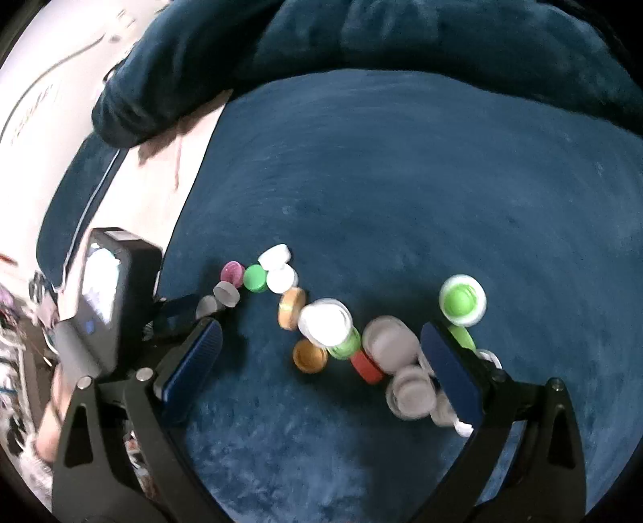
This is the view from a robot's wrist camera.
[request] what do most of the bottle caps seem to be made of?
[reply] plastic
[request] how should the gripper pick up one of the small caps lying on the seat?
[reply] pinch it gently by the rim
[request] the depth at the gold cap at pixel (310, 356) (cm)?
[reply] 20.3 cm
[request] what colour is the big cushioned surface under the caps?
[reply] dark blue
